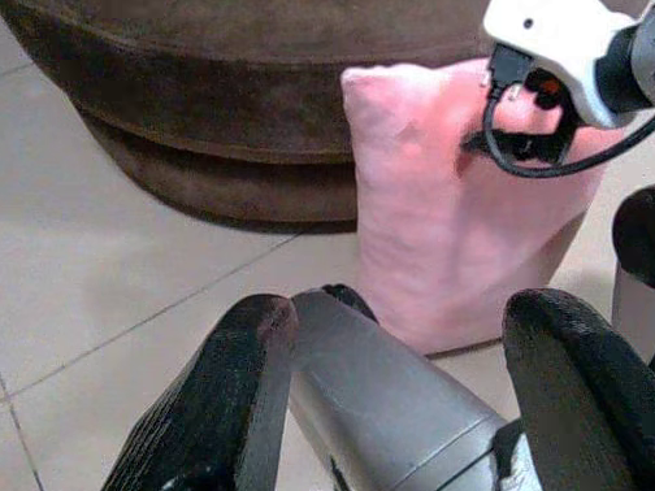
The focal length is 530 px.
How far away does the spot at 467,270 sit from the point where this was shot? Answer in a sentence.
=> Looking through the camera, the spot at 467,270 is about 52.6 cm away.
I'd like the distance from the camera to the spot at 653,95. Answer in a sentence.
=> Looking through the camera, the spot at 653,95 is about 29.0 cm away.
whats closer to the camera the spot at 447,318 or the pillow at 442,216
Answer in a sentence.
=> From the camera's viewpoint, the closer of the spot at 447,318 and the pillow at 442,216 is the pillow at 442,216.
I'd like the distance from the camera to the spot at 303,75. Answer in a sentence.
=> The spot at 303,75 has a depth from the camera of 49.5 cm.
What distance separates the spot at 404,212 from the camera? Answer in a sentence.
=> The spot at 404,212 sits 48.6 cm from the camera.
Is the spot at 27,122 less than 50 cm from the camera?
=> Nope
